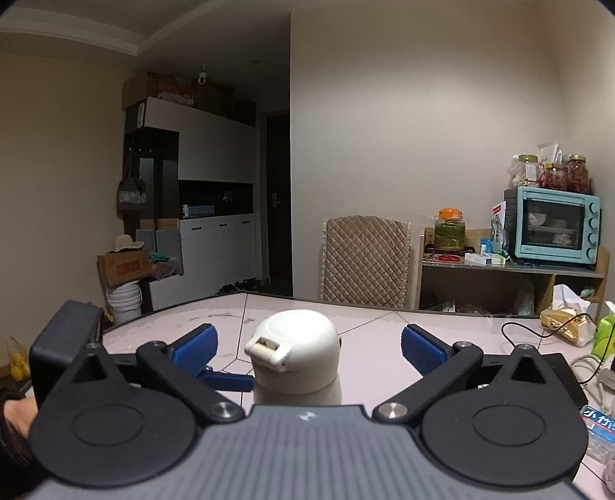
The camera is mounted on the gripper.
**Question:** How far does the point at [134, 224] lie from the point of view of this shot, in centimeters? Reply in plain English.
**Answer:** From the lens, the point at [134, 224] is about 223.0 cm away.

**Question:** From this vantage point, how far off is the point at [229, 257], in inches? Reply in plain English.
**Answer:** The point at [229, 257] sits 115.3 in from the camera.

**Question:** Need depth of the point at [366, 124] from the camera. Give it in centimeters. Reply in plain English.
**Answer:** The estimated depth of the point at [366, 124] from the camera is 137.8 cm.

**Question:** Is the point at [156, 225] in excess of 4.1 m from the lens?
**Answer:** nope

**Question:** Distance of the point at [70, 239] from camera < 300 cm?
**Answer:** yep

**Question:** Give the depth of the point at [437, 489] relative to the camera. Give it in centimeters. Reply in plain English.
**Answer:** From the lens, the point at [437, 489] is about 3.5 cm away.

